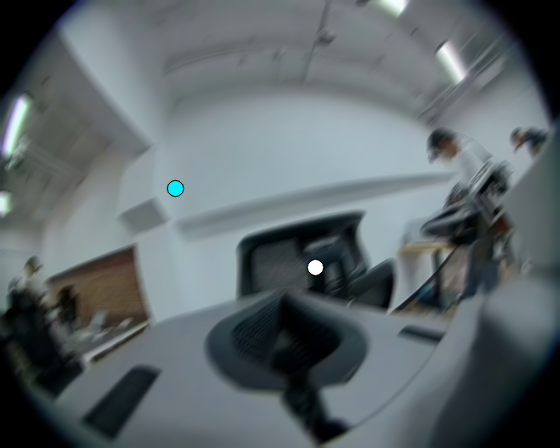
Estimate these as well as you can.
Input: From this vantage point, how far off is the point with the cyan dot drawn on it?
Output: About 0.881 m.
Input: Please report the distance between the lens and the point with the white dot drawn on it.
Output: About 0.196 m.
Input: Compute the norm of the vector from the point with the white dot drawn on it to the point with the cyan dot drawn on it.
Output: About 1.188 m.
